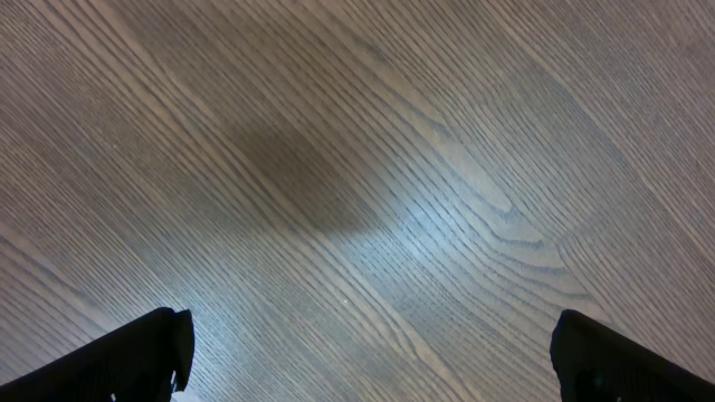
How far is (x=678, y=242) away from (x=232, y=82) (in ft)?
1.22

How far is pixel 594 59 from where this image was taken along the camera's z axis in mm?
273

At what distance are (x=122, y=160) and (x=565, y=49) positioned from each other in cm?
33.8

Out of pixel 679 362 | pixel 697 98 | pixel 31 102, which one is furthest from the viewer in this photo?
pixel 679 362

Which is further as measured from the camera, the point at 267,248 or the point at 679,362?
the point at 679,362

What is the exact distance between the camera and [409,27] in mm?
262

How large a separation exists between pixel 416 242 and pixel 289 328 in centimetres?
11.8

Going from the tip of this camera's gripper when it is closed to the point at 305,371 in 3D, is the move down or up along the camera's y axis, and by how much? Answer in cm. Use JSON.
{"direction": "down", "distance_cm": 10.0}

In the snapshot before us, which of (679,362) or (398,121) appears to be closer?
(398,121)

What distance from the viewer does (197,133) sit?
0.26 metres

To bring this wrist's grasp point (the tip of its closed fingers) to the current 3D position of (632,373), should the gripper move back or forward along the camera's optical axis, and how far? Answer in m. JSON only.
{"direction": "back", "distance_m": 0.030}

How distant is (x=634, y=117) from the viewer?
27.9cm

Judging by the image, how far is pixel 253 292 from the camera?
0.28 metres

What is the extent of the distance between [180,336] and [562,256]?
0.28 metres

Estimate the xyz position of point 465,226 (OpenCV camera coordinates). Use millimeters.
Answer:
(82, 18, 281)

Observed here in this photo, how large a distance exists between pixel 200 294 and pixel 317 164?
0.435ft

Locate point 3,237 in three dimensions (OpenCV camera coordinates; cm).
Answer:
(-25.7, 2.5, 26.0)

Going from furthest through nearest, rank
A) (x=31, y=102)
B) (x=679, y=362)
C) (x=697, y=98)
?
1. (x=679, y=362)
2. (x=697, y=98)
3. (x=31, y=102)

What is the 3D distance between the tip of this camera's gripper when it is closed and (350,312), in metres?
0.19

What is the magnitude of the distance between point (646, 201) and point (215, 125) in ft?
1.11

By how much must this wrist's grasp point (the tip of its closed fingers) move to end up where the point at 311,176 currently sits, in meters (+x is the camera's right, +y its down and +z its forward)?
(-0.035, -0.052, 0.174)

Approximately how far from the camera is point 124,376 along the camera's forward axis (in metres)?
0.08

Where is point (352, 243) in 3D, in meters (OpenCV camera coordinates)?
(-0.006, 0.032, 0.277)

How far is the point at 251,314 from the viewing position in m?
0.28

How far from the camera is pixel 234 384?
28.3 centimetres

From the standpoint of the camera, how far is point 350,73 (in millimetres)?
263

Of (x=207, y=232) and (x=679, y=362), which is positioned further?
(x=679, y=362)
